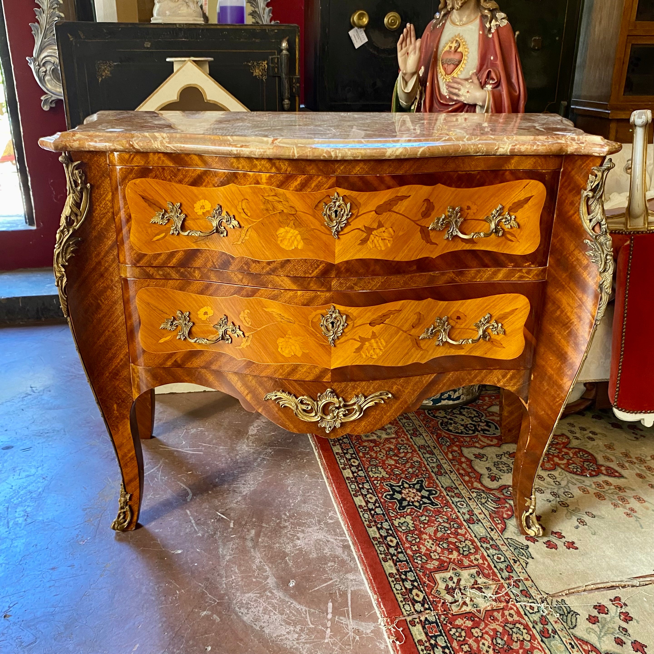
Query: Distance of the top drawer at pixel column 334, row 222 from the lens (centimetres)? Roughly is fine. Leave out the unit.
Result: 180
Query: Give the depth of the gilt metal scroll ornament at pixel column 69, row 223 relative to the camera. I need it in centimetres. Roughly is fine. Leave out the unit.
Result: 186
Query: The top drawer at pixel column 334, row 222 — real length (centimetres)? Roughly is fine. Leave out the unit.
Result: 82
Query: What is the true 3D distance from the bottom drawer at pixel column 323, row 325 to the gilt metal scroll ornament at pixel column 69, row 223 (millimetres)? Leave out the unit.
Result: 530
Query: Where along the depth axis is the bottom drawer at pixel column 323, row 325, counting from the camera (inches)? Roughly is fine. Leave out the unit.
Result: 74
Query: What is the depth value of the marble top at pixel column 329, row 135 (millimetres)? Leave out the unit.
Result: 1829
